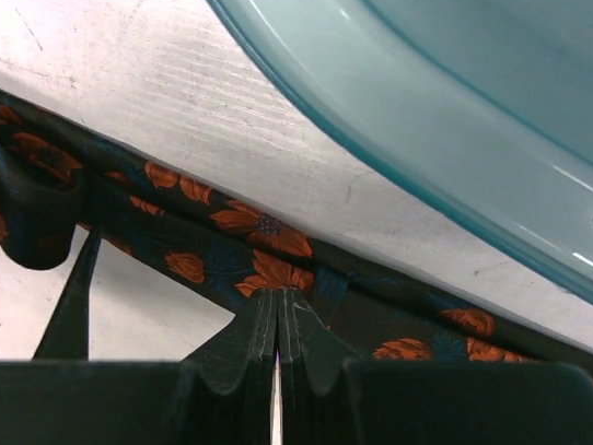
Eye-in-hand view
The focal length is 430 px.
Q1. Which of these is closer to the viewer: the point at <290, 24> or the point at <421, 237>?
A1. The point at <290, 24>.

Q2. Hey, which is nearer the camera, the point at <192, 130> or the point at <260, 31>?
A2. The point at <260, 31>.

Q3. Estimate depth: the point at <2, 245>.
A3. 17.8 centimetres.

Q4. Determine whether the point at <86, 19> or the point at <176, 211> is closer to the camera.
A4. The point at <86, 19>.

